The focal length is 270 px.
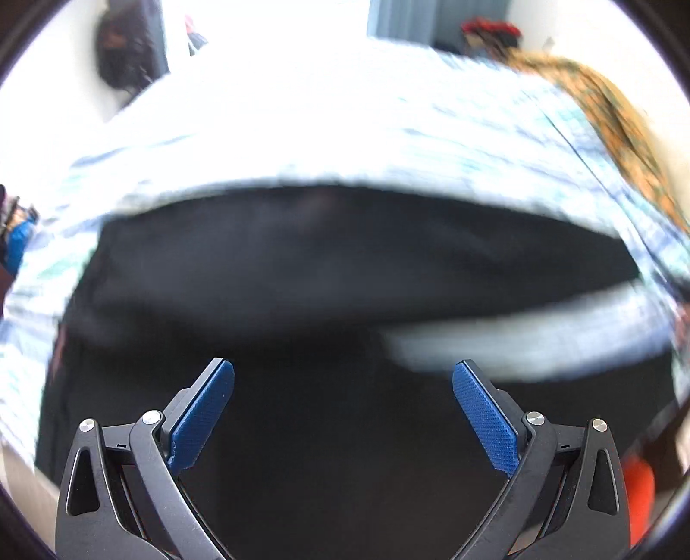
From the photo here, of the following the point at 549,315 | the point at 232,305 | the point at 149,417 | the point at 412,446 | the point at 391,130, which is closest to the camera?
the point at 149,417

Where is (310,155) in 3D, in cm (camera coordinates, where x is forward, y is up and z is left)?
(29.9, 15.9, 3.7)

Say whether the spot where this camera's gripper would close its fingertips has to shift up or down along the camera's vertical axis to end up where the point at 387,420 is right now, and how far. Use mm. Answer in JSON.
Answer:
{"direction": "down", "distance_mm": 43}

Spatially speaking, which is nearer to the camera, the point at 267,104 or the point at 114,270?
the point at 114,270

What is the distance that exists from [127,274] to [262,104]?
1.243 feet

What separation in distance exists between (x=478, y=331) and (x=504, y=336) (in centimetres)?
2.8

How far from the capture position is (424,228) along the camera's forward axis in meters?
0.252

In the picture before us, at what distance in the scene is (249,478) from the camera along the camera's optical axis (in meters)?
0.117

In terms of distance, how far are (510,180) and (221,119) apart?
491 millimetres

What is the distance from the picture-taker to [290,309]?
0.171m

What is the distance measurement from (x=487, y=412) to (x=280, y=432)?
0.110 meters

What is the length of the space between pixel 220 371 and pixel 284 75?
70.0 centimetres

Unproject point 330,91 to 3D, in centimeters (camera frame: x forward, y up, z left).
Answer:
(44.3, 40.0, 2.1)

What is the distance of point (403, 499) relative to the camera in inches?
4.34

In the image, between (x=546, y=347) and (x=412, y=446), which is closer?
(x=412, y=446)

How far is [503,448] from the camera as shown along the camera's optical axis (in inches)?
2.38

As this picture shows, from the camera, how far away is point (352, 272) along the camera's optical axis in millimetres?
201

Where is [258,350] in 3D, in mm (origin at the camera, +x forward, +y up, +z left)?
(149, -38, 48)

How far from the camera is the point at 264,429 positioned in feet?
0.431

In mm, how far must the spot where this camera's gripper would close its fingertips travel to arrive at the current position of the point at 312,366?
27

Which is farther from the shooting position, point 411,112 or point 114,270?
point 411,112

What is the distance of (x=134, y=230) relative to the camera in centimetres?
22.0

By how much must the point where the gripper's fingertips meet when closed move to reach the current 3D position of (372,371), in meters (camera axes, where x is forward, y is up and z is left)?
(0.024, -0.018, -0.019)

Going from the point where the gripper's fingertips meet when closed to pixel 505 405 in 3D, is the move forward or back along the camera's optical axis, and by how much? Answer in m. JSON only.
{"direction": "back", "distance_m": 0.059}

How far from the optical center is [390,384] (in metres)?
0.153

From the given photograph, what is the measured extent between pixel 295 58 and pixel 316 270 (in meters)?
0.860

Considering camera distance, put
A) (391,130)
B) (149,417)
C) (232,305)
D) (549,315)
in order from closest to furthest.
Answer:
(149,417) → (232,305) → (549,315) → (391,130)
